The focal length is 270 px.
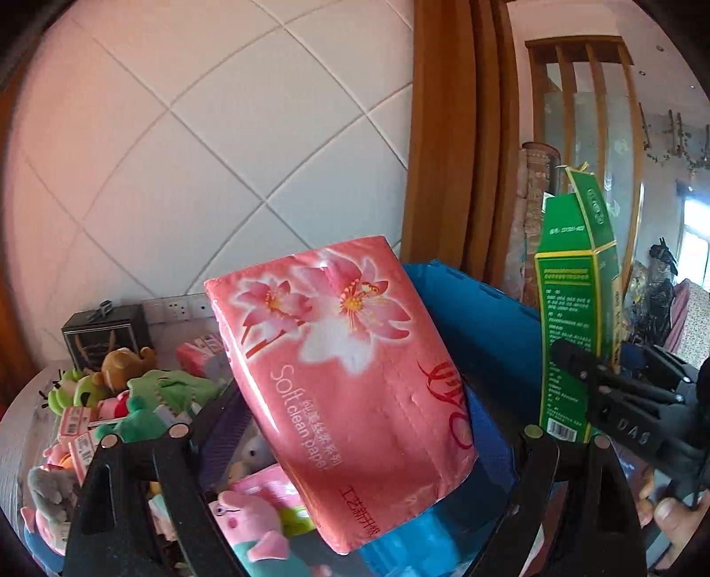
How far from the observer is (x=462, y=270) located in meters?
0.962

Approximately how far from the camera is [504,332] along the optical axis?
473 mm

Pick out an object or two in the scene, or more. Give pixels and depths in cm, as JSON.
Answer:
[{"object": "wall tiles", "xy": [199, 155], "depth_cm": 56.2}, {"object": "pink tissue pack", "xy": [350, 391], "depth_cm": 9.2}, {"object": "blue bin", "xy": [483, 319], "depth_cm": 52.5}]

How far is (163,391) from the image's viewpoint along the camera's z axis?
0.431 meters

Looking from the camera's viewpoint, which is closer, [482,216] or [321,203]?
[321,203]

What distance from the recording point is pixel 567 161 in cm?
97.2

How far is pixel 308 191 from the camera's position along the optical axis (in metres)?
0.732

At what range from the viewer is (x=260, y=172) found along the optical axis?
654 mm

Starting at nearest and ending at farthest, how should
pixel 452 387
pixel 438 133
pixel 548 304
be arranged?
pixel 452 387 → pixel 548 304 → pixel 438 133

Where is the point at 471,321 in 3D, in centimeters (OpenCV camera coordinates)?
(25.7, 4.4, 55.9)

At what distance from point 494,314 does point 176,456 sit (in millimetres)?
553

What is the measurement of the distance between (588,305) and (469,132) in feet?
2.805

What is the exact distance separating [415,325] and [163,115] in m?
0.812

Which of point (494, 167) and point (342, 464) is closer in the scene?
point (342, 464)

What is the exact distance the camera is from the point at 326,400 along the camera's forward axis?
89 millimetres

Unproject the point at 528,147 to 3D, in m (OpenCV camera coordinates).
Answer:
(0.800, -0.704, 0.915)

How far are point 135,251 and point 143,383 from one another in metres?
0.388

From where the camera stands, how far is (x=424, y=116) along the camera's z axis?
2.174 feet
